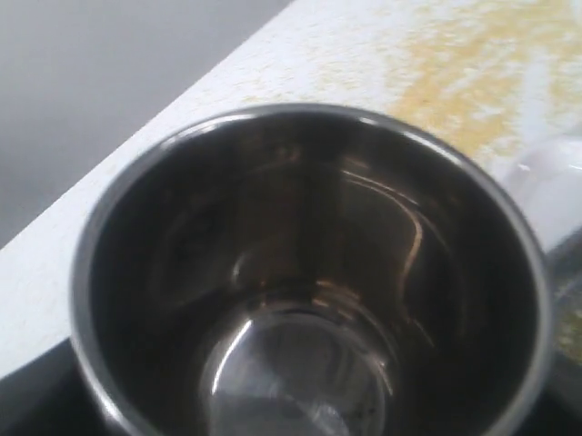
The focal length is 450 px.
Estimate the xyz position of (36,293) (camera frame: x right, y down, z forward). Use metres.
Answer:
(-0.254, 0.096, 0.453)

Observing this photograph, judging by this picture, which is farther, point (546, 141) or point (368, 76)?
point (368, 76)

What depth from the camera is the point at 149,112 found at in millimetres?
507

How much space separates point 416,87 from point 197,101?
22.9 cm

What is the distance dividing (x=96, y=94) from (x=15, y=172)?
0.439 feet

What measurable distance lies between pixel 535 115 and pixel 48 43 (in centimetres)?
41.9

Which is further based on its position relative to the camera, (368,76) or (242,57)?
(242,57)

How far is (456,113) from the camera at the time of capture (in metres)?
0.308

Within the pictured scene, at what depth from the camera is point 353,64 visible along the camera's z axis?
1.236ft

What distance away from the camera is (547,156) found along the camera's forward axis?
0.837 ft

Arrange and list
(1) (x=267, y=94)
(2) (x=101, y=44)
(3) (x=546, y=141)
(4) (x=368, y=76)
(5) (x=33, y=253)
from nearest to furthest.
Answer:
(3) (x=546, y=141) < (4) (x=368, y=76) < (1) (x=267, y=94) < (2) (x=101, y=44) < (5) (x=33, y=253)

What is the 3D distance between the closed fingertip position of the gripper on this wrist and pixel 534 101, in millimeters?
243

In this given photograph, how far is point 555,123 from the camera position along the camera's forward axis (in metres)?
0.271

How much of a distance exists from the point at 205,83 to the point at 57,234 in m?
0.226

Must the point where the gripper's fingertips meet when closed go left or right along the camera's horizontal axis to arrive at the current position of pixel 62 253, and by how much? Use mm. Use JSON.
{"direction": "left", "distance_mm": 235}

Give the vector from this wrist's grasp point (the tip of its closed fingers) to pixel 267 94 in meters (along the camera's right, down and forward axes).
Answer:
(-0.023, -0.128, 0.294)

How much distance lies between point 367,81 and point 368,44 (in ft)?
0.132

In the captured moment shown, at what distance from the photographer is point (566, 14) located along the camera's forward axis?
0.993 ft

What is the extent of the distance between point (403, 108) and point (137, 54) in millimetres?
286

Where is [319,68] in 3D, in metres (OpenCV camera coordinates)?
(0.026, -0.114, 0.395)

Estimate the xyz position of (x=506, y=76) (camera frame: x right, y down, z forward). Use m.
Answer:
(0.144, -0.081, 0.302)

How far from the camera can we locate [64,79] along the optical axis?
457 mm

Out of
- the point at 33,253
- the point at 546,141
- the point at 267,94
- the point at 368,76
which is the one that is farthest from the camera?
the point at 33,253

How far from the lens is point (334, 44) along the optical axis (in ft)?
1.311

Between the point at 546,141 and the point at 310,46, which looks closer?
the point at 546,141

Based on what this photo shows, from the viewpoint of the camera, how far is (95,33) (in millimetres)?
436

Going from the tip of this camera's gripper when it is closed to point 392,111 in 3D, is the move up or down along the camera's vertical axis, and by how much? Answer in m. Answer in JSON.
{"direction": "up", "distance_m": 0.097}
